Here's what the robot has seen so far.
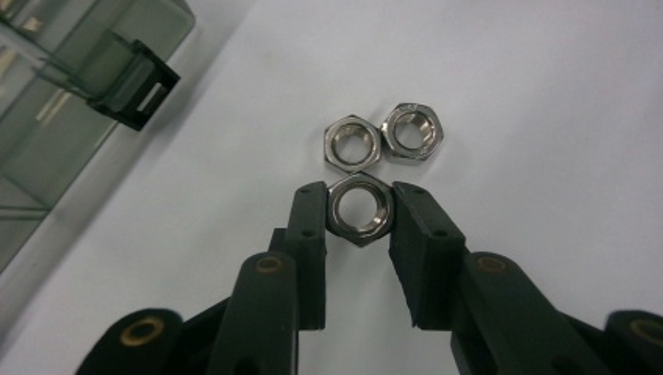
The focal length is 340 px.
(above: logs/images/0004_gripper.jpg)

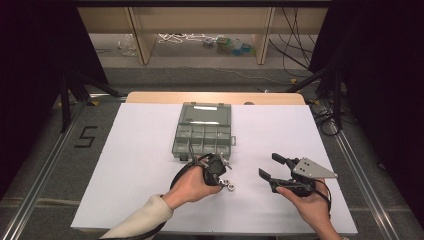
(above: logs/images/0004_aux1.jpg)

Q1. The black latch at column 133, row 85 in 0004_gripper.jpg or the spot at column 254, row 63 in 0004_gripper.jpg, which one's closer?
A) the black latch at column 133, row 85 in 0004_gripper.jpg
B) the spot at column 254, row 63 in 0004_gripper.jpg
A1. A) the black latch at column 133, row 85 in 0004_gripper.jpg

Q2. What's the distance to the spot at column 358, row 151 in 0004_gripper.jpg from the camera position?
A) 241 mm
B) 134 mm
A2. B) 134 mm

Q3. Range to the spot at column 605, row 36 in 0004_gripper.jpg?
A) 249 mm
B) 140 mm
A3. B) 140 mm

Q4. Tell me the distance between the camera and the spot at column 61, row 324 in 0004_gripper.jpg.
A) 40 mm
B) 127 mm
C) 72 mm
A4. B) 127 mm

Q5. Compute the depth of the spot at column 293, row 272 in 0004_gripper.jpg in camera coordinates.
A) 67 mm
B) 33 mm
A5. A) 67 mm

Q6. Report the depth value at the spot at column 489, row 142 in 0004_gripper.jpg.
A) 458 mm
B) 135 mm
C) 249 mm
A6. B) 135 mm

